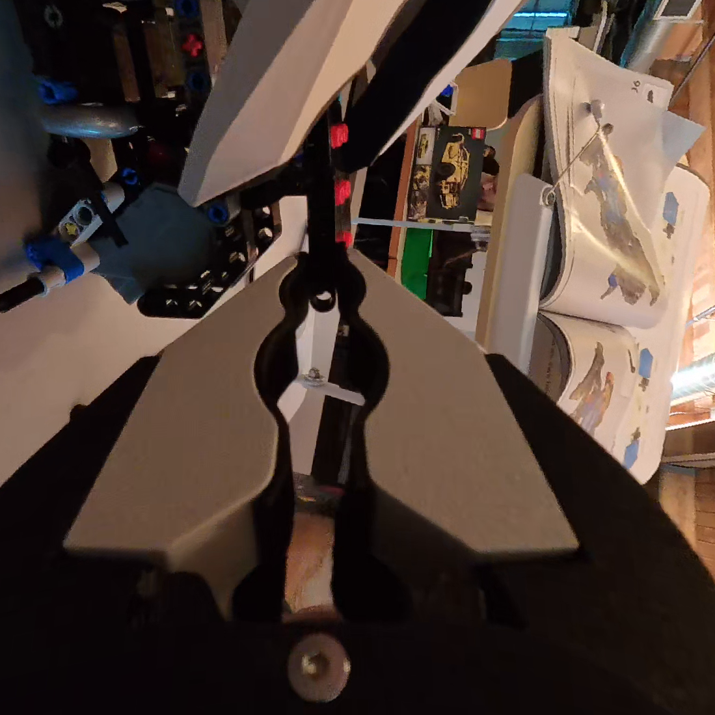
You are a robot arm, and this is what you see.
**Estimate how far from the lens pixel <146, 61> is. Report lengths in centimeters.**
12.3 centimeters

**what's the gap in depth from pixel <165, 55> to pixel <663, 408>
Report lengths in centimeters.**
40.0 centimeters

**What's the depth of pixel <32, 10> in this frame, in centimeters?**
10.5 centimeters

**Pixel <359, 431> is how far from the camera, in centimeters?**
8.2 centimeters

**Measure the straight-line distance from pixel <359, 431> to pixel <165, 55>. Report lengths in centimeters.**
10.7 centimeters

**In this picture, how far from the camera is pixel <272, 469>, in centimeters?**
7.5 centimeters

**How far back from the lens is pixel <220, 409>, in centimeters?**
8.3 centimeters

